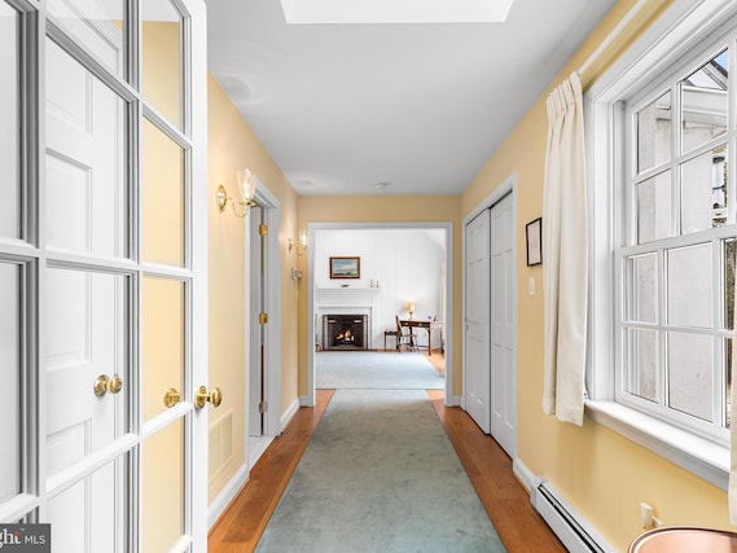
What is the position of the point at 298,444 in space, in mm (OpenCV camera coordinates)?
(-563, 1357, 3685)

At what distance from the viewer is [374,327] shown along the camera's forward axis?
394 inches

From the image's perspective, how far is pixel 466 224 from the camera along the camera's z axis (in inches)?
190

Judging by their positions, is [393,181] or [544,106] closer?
[544,106]

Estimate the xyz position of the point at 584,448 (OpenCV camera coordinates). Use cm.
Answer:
(99, 79, 207)

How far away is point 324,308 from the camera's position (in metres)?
10.0

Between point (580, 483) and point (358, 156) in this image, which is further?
point (358, 156)

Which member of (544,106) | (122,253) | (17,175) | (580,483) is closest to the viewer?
(17,175)

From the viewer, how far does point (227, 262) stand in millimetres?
2679

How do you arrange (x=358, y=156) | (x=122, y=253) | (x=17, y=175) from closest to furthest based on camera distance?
(x=17, y=175)
(x=122, y=253)
(x=358, y=156)

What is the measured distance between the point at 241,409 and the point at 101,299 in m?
2.30

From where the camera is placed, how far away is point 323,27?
191 centimetres

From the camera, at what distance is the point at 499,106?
274 cm

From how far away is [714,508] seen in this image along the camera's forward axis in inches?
50.9

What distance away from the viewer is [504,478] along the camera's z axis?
298 centimetres

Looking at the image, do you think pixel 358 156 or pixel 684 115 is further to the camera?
pixel 358 156

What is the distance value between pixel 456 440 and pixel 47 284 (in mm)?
3545

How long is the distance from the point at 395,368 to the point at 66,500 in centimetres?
688

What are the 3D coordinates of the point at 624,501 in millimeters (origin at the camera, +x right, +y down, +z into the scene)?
(993, 872, 1749)

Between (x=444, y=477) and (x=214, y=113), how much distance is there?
102 inches

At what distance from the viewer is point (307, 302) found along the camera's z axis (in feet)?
16.7

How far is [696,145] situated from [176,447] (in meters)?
1.84

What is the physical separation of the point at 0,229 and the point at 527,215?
8.93ft
